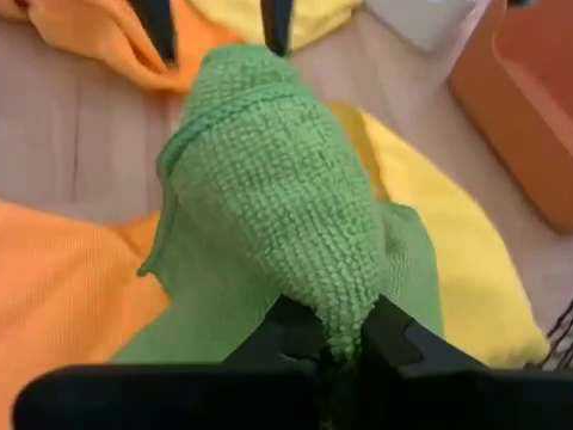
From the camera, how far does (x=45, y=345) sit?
0.214m

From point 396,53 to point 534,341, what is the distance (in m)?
0.351

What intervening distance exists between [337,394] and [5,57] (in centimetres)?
38.1

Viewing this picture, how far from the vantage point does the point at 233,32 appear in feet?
1.267

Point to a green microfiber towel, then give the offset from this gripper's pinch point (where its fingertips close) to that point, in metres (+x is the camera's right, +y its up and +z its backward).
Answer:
(269, 204), offset (-0.017, 0.021, 0.020)

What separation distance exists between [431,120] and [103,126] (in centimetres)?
33.1

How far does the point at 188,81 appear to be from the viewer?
345 mm

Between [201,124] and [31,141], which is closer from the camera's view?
[201,124]

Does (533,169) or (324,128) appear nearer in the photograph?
(324,128)

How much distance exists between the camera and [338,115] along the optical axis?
372mm

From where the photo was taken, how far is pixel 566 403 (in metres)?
0.035

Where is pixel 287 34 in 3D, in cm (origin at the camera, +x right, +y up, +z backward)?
(0.0, 6.8, -14.5)

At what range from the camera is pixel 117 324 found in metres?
0.226

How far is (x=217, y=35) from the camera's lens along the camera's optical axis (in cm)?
38.4

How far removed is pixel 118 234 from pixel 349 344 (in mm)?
228

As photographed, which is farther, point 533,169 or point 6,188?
point 533,169

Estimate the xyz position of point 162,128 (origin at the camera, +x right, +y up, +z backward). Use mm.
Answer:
(-104, 73, -330)

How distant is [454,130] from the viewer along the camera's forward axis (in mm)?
430
